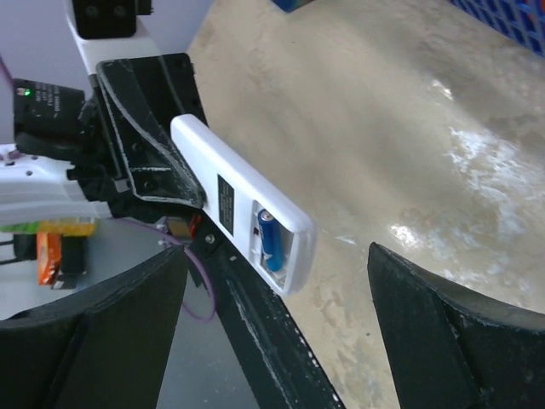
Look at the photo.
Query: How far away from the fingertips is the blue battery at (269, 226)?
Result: about 16 millimeters
